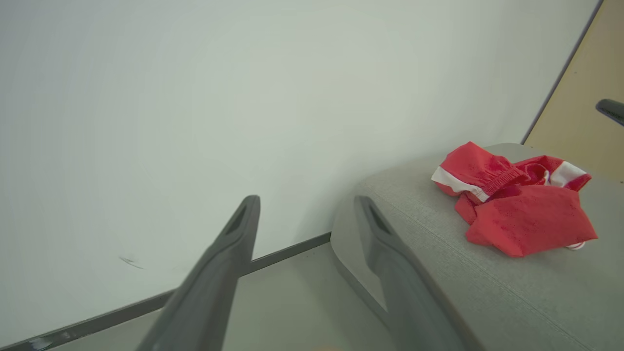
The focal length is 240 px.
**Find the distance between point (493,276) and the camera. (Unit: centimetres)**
35.9 cm

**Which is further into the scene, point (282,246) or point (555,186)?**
point (282,246)

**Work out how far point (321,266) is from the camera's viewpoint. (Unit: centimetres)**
73.3 cm

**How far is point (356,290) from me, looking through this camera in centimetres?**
66.1 cm

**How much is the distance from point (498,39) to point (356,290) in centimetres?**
93.6 cm

